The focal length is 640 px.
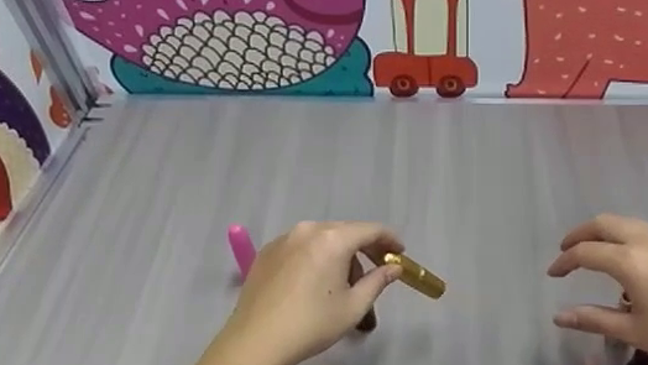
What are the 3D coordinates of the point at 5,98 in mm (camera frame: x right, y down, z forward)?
(-371, -95, 866)

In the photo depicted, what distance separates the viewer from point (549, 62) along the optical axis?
0.80 meters

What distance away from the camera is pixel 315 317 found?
16.66 inches

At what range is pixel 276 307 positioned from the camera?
1.389 feet

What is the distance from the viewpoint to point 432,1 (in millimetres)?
786

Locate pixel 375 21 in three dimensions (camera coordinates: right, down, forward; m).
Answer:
(0.067, -0.197, 0.821)

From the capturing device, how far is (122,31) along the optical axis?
904 millimetres

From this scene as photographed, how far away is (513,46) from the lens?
0.80 meters

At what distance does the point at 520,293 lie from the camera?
1.951 ft

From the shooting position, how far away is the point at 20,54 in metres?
0.89

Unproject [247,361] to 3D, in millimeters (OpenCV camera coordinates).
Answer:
(-47, 112, 409)

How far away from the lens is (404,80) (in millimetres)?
867
